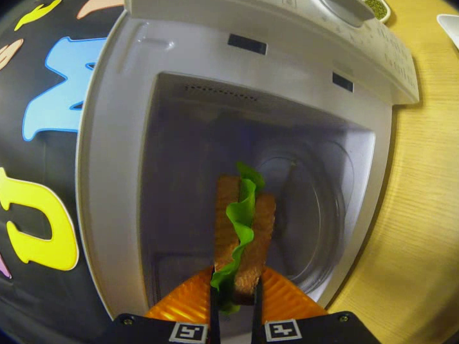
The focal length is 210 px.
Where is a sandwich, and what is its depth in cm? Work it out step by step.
Location: (246, 205)
Opposite edges: (214, 237), (270, 240)
Size in the image = √((270 - 214)² + (240 - 237)²) = 56 px
True size ≈ 3.4 cm
Distance = focal length · true size / size in the image = 210 · 3.4 / 56 = 12.8 cm
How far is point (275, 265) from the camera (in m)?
0.248
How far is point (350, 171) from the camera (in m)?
0.167
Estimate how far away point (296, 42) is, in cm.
8.8
